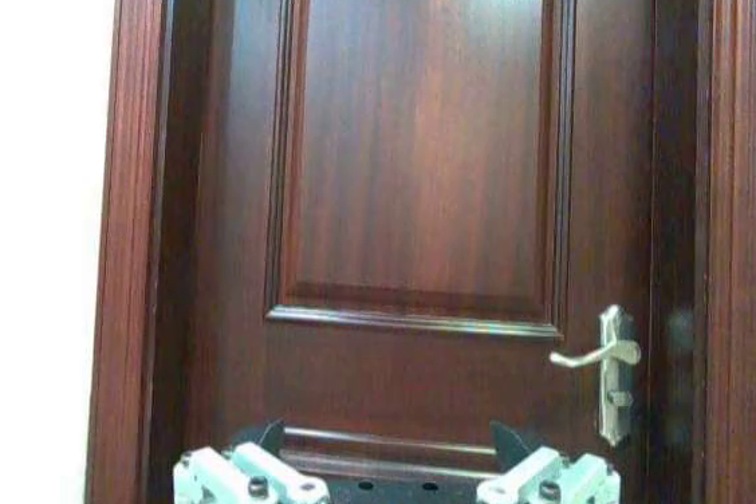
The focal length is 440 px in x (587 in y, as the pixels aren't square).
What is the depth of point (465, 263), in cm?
65.6
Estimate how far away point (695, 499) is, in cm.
51.9
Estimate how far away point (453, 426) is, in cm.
64.5
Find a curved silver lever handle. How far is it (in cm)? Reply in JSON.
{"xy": [626, 350], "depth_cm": 58.0}
